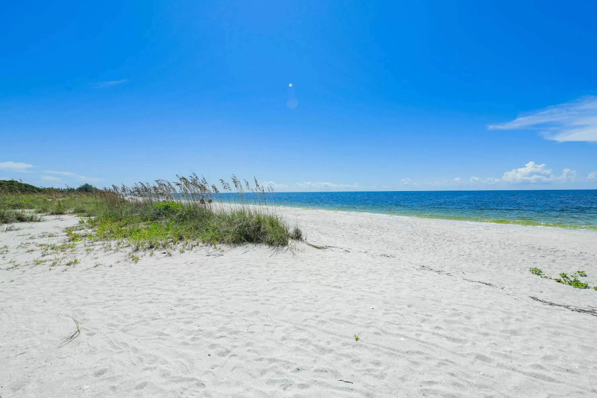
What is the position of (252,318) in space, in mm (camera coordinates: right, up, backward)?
(-752, -1935, -4023)

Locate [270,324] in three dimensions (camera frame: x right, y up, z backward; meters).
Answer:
(-0.44, -1.95, -3.86)

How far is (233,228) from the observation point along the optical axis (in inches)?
352

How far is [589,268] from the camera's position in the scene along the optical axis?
308 inches

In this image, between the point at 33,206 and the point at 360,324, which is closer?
the point at 360,324

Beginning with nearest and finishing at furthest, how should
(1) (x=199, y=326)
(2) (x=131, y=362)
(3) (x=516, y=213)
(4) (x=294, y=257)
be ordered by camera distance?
(2) (x=131, y=362), (1) (x=199, y=326), (4) (x=294, y=257), (3) (x=516, y=213)

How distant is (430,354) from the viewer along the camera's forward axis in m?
3.23

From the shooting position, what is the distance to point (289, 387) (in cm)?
267

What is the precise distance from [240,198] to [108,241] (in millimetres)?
4690

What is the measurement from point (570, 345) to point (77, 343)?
6866 millimetres

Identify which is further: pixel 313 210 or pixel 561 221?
pixel 313 210

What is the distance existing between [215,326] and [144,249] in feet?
17.3

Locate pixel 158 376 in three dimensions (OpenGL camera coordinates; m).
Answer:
(-1.58, -1.99, -2.78)

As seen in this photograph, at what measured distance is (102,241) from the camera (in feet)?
27.8

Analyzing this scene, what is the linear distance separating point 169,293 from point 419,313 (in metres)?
4.67

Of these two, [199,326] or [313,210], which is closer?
[199,326]

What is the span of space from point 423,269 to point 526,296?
214cm

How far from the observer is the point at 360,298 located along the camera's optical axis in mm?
4801

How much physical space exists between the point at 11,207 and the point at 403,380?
2140 cm

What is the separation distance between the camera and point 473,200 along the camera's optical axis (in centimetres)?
4925

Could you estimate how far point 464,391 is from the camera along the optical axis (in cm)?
267

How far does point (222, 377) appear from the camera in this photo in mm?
2801

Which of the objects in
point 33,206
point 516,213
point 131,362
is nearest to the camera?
point 131,362
